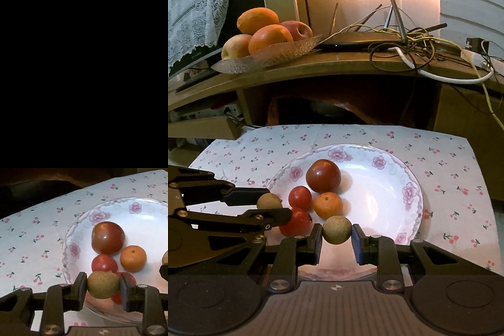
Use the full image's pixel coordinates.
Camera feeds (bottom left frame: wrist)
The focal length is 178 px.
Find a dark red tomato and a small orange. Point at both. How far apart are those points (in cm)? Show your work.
Dark red tomato: pixel (107, 238), depth ≈ 20.3 cm
Small orange: pixel (133, 258), depth ≈ 19.4 cm
Gap in the image plane ≈ 3.5 cm
Depth gap = 20.3 − 19.4 = 0.9 cm
Total distance = √(gap in the image plane² + depth gap²) = √(3.5² + 0.9²) = 3.6 cm
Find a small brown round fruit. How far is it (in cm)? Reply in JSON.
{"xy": [103, 284], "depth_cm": 13.9}
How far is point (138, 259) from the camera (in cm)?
19.4
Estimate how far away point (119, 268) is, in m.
0.209
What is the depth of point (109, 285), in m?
0.139
